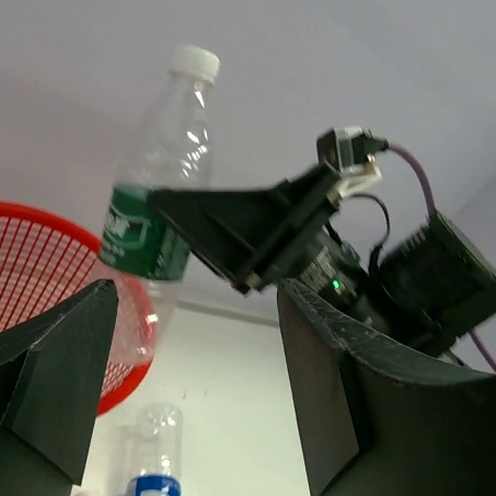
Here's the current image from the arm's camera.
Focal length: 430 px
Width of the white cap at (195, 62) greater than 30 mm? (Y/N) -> N
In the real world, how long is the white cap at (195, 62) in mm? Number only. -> 32
